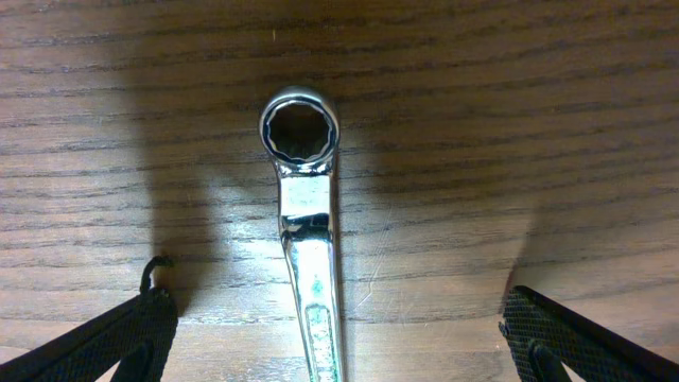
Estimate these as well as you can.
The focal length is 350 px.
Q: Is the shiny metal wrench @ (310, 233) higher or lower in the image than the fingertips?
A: higher
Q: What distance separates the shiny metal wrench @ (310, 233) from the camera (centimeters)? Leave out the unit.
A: 7.2
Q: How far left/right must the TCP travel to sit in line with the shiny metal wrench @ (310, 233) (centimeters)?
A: left: 0.5
